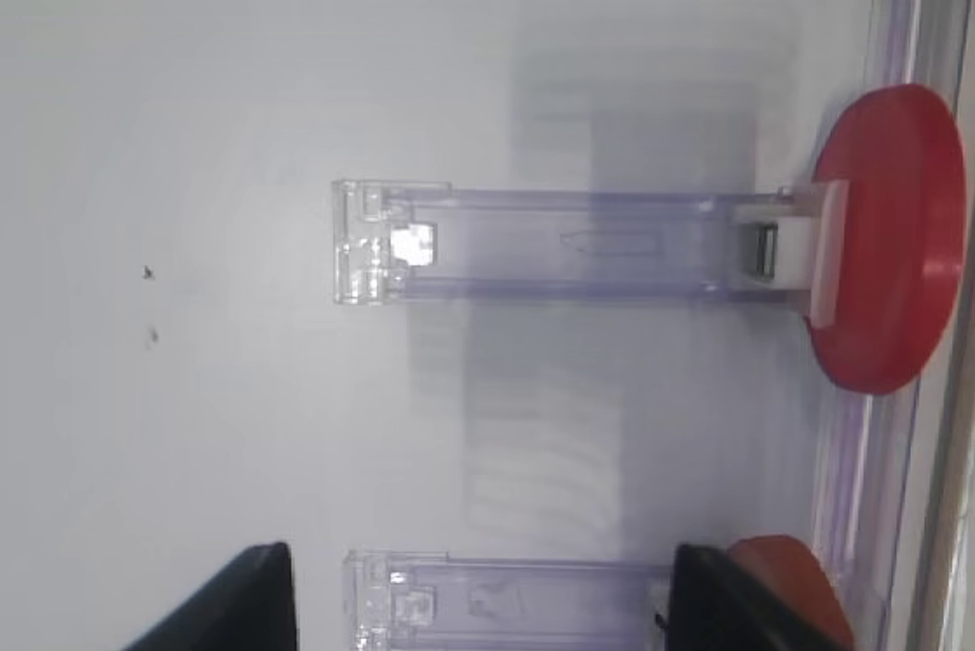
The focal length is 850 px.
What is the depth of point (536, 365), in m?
0.285
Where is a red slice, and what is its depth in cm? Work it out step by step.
Pixel: (890, 236)
Endpoints: (882, 393), (896, 87)
Size in the image = √((896 − 882)² + (393 − 87)²) = 306 px
Physical size ≈ 7.6 cm
Distance = focal length × physical size ÷ size in the image = 850 × 7.6 ÷ 306 = 21.1 cm
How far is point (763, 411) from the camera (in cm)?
28.9
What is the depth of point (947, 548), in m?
0.295
